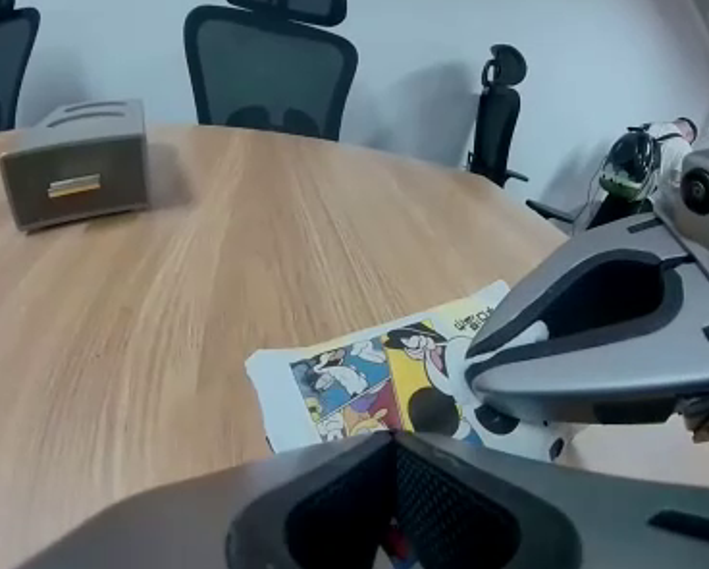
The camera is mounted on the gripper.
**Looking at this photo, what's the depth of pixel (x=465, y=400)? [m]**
0.121 meters.

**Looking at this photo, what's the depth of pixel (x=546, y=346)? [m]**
0.092 meters.

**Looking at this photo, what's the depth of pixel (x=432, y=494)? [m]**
0.075 meters.

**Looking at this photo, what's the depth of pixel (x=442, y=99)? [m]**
1.320 meters.

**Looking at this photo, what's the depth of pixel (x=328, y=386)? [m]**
0.125 meters.

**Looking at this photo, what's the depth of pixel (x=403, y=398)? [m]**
0.125 meters.

